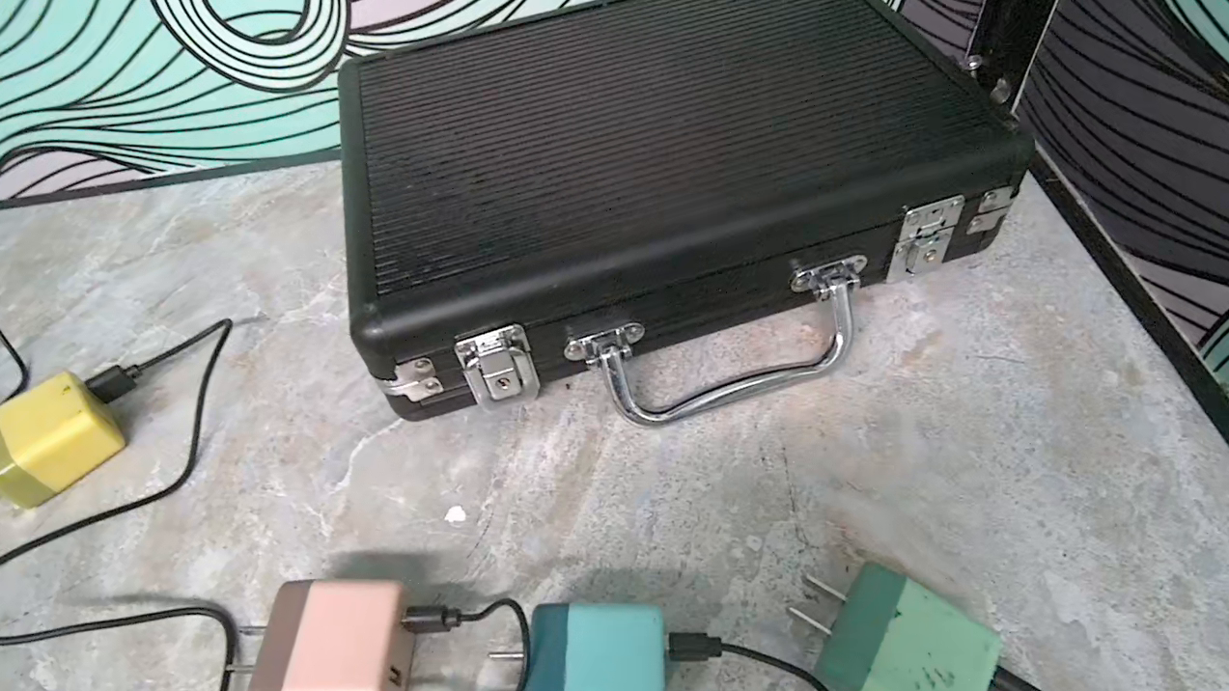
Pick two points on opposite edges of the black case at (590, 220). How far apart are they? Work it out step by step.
Physical size ≈ 29.8 cm
Edges: (347, 281), (1011, 116)
Size in the image = √((1011 - 347)² + (281 - 116)²) = 684 px
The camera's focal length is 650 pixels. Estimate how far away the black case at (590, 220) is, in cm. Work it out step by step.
Depth = focal length × physical size / size in the image = 650 × 29.8 / 684 = 28.3 cm
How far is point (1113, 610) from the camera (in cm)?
23.3
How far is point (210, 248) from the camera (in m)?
0.38
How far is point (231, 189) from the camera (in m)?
0.41
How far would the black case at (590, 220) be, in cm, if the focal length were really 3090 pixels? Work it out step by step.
Depth = focal length × physical size / size in the image = 3090 × 29.8 / 684 = 134.6 cm
